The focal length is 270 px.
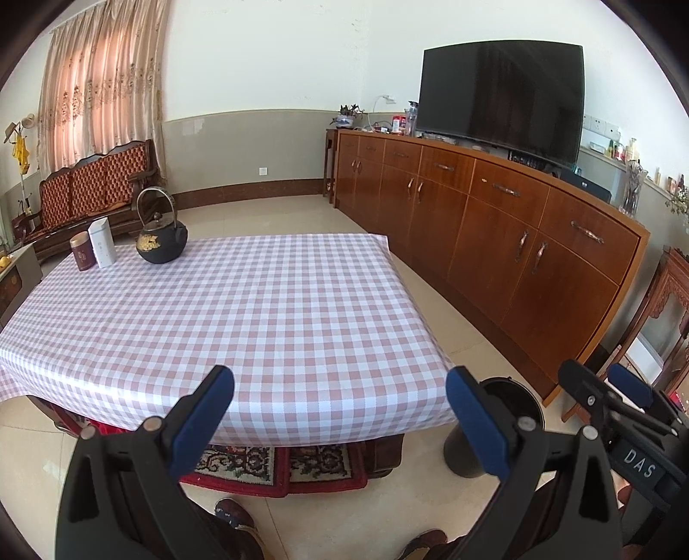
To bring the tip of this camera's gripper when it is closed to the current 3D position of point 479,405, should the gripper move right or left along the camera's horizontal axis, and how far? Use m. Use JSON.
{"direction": "right", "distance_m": 0.051}

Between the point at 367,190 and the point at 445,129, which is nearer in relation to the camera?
the point at 445,129

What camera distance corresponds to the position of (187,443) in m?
0.07

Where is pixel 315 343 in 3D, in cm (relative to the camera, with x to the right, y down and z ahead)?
(-3.1, 7.6, 38.7)

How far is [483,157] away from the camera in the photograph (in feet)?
2.85

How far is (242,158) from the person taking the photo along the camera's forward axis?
2.34 m

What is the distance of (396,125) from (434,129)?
44.3 centimetres

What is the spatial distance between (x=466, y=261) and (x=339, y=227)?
1.18 m

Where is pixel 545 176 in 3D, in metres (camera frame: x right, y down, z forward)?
(0.730, -0.406, 0.632)

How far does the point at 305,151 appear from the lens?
2521mm

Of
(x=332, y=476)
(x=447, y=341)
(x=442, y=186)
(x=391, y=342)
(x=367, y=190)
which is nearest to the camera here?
(x=391, y=342)

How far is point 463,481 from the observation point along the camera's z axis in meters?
0.55

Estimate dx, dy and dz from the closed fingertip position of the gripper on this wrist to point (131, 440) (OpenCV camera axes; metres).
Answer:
(-0.063, 0.011, -0.077)

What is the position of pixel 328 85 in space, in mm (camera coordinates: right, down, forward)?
(-81, -2215, 2171)

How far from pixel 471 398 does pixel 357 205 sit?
2092 mm

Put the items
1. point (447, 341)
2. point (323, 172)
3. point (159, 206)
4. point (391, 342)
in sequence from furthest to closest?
1. point (323, 172)
2. point (159, 206)
3. point (447, 341)
4. point (391, 342)

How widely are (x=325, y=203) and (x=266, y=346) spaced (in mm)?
2419

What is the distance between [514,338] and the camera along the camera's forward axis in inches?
35.54

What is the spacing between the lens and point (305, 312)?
44.5 cm

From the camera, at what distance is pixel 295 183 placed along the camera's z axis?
2700 millimetres

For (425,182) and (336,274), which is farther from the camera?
(425,182)

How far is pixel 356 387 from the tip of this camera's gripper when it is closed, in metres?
0.21

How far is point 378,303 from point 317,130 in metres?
2.63

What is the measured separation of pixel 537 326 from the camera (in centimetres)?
78.5

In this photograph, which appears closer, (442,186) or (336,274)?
(336,274)

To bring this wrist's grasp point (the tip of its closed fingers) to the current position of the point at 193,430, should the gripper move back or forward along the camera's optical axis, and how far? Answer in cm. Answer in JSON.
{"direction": "back", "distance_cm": 6.0}

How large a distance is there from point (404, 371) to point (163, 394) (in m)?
0.34
